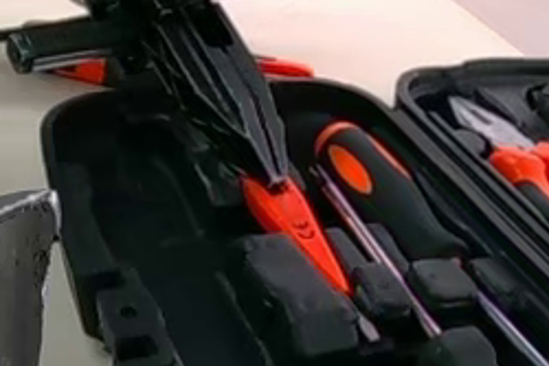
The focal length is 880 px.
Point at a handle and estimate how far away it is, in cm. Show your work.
Position in the image: (378, 187)
Edge pixels: (365, 220), (409, 176)
Size in pixels = √((409 − 365)² + (220 − 176)²) = 62 px
Actual size ≈ 2.3 cm
Depth = focal length × actual size ÷ size in pixels = 880 × 2.3 ÷ 62 = 32.6 cm
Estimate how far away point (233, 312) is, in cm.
26.9
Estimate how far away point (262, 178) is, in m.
0.298
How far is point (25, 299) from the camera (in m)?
0.091
